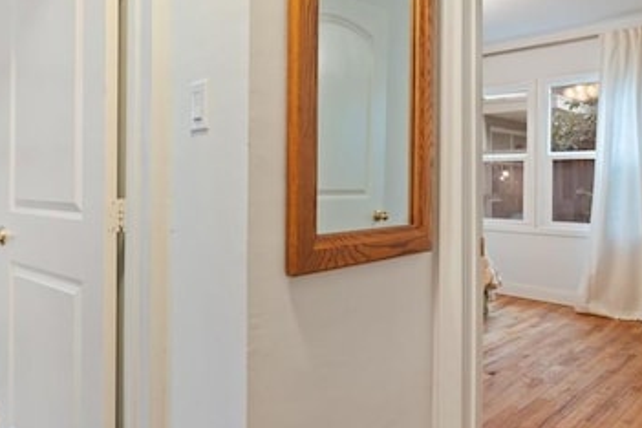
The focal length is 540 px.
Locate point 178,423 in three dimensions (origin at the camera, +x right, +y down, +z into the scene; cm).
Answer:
(-35, 50, 129)

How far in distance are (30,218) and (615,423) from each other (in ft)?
8.69

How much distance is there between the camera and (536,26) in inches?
189

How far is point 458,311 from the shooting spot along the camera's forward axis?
1.62m

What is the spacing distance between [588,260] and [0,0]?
4633 mm

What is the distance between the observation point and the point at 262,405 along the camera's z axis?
3.70 feet

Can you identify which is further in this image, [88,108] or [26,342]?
[26,342]

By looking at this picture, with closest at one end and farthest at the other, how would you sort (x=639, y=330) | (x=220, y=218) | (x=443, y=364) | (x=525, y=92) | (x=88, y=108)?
1. (x=220, y=218)
2. (x=88, y=108)
3. (x=443, y=364)
4. (x=639, y=330)
5. (x=525, y=92)

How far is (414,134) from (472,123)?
7.8 inches

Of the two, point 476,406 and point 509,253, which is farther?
point 509,253

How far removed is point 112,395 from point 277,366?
537 millimetres

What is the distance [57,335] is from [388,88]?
3.93 feet

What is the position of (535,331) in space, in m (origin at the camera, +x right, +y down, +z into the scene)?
(1.50, 0.83, 4.18)

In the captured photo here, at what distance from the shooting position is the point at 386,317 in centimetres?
145

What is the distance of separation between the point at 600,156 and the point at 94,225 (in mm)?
4375

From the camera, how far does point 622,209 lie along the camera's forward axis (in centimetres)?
463

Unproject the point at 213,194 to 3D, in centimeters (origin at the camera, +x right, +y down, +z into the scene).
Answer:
(-24, -4, 116)

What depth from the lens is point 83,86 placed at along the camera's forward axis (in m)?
1.42

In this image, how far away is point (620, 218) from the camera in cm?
464

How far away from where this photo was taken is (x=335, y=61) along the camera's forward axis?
133 cm

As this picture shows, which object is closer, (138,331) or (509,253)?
(138,331)

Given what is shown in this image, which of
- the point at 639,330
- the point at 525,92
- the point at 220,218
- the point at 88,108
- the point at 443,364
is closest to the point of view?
the point at 220,218

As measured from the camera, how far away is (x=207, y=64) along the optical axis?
45.5 inches
